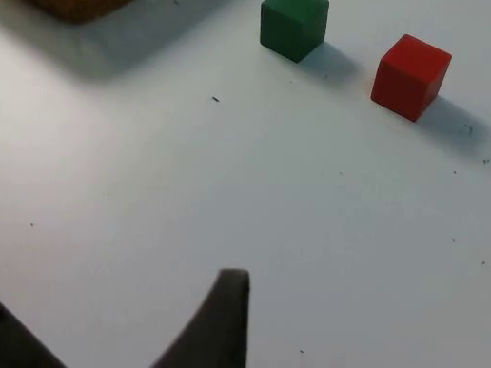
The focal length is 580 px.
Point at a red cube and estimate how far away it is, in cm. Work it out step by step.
Position in the image: (412, 70)
Opposite edges: (393, 111), (425, 43)
Apparent span = √((425 - 393)² + (111 - 43)²) = 75 px
Actual span ≈ 6.8 cm
Distance from the camera = focal length × actual span / apparent span = 580 × 6.8 / 75 = 52.6 cm
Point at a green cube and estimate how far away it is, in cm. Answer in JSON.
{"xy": [295, 13], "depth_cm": 56.0}
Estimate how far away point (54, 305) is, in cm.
40.9
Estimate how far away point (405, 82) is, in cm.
52.1
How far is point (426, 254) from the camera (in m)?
0.452
